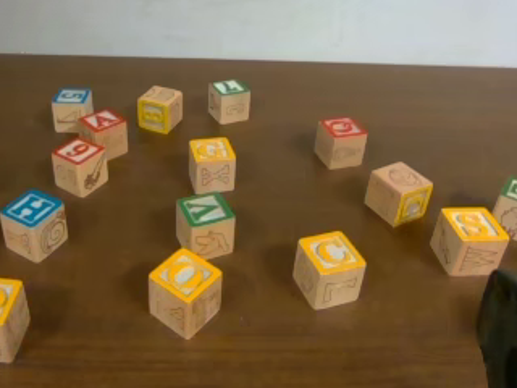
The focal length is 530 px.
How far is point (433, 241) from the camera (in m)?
0.350
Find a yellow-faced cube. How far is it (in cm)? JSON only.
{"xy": [469, 236], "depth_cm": 31.9}
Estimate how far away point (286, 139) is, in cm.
46.9
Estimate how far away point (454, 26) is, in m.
0.592
